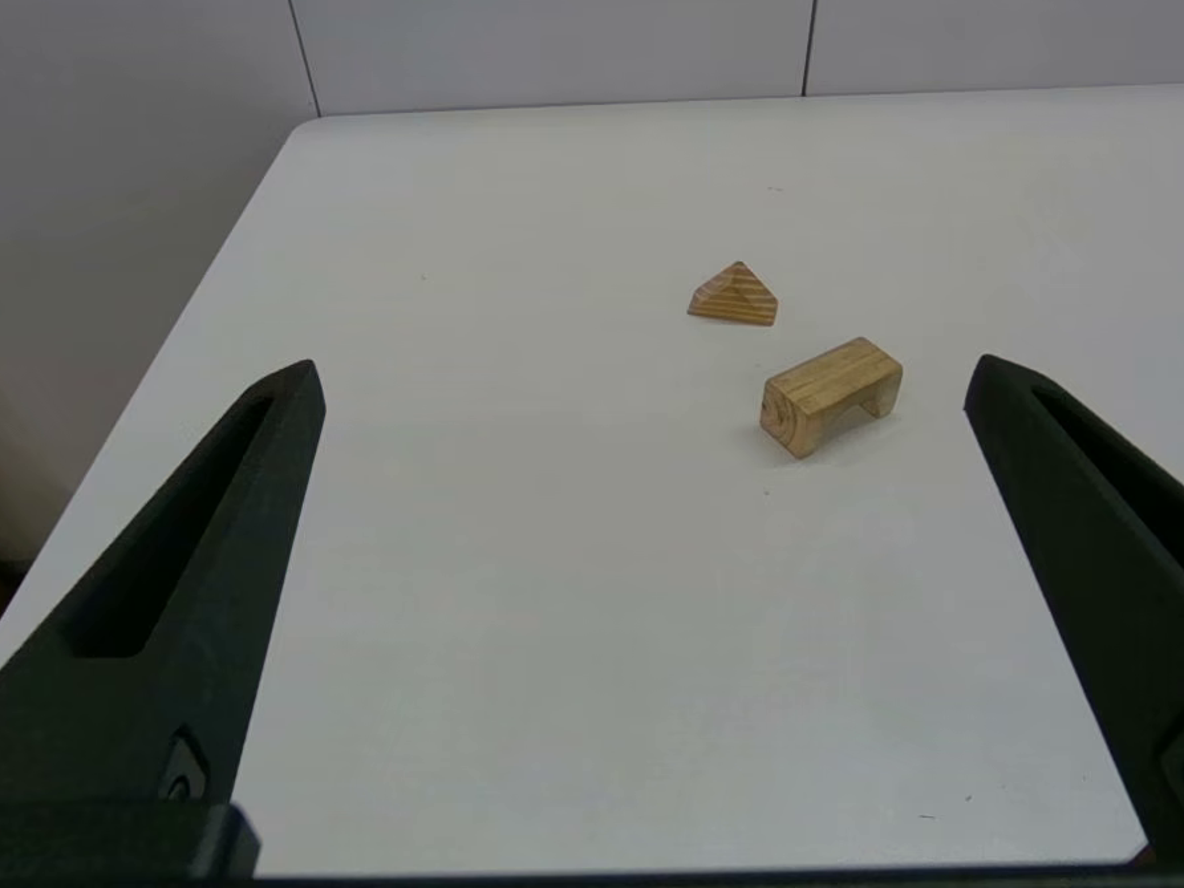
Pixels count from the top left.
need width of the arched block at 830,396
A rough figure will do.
33 mm
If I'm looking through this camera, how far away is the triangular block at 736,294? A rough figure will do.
480 mm
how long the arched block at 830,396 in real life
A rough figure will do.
68 mm
